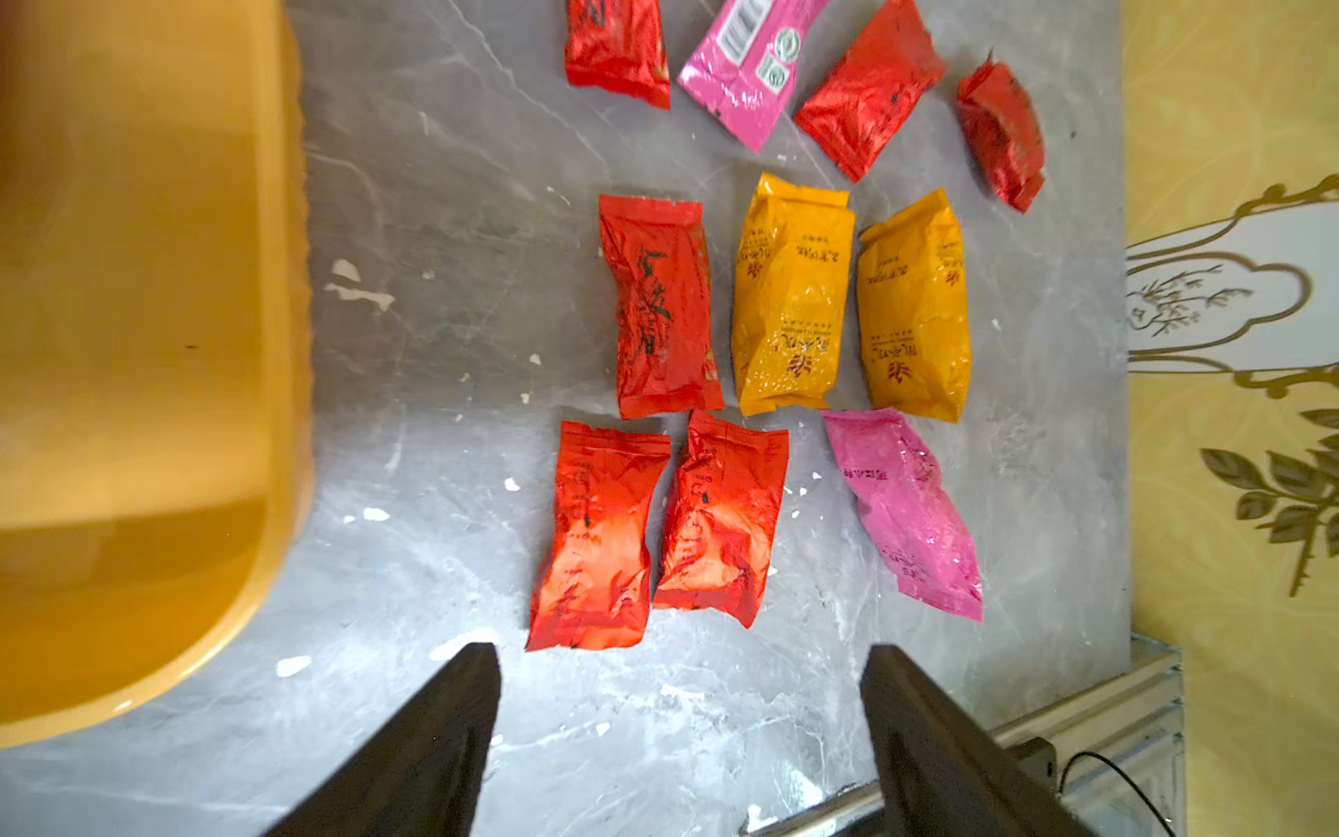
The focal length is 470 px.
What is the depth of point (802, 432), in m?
0.28
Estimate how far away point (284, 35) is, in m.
0.14
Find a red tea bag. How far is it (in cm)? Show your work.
Pixel: (732, 472)
Edges: (670, 507), (774, 530)
Apparent span = sqrt((774 - 670)**2 + (530 - 507)**2) = 107 px
Actual span ~ 5.1 cm
Depth = focal length * actual span / apparent span = 470 * 5.1 / 107 = 22.4 cm
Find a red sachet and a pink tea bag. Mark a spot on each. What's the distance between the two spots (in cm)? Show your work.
Red sachet: pixel (653, 239), depth ~ 21.9 cm
Pink tea bag: pixel (886, 460), depth ~ 24.6 cm
Difference across the image ~ 15.7 cm
Depth difference = 24.6 - 21.9 = 2.7 cm
Straight-line distance = sqrt(difference across the image**2 + depth difference**2) = sqrt(15.7**2 + 2.7**2) = 15.9 cm
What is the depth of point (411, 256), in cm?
20.3
